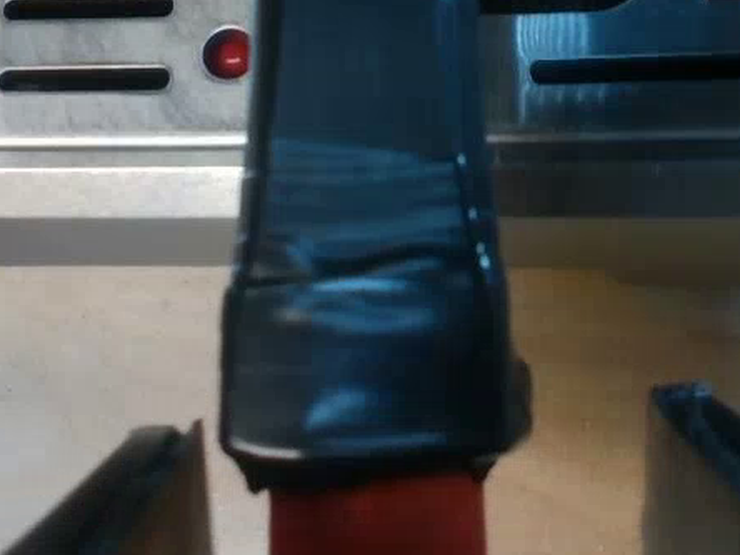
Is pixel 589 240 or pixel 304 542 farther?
pixel 589 240

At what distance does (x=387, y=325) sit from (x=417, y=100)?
2.0 centimetres

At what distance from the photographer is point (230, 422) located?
0.291ft

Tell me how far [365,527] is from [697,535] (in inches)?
1.57

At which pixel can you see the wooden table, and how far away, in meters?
(9, 349), 0.266 meters

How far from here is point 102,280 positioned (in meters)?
0.265

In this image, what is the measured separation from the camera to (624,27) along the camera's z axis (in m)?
0.195

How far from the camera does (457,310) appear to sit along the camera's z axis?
8.7cm

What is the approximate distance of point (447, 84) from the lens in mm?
91

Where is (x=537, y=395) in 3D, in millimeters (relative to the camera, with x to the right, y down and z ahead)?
(40, 29, 245)

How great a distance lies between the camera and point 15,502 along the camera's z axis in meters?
0.261

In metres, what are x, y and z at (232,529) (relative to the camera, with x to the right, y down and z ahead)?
(-0.033, 0.061, 0.252)

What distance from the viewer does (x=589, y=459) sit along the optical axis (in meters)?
0.241

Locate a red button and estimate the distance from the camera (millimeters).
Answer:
[225,50], 208 millimeters

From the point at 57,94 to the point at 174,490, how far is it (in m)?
0.127

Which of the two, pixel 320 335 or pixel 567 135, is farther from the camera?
pixel 567 135

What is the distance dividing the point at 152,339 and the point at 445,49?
0.604 feet

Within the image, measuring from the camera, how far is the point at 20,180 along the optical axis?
8.38 inches

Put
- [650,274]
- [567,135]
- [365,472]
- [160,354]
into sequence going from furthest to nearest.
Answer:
[160,354] → [650,274] → [567,135] → [365,472]
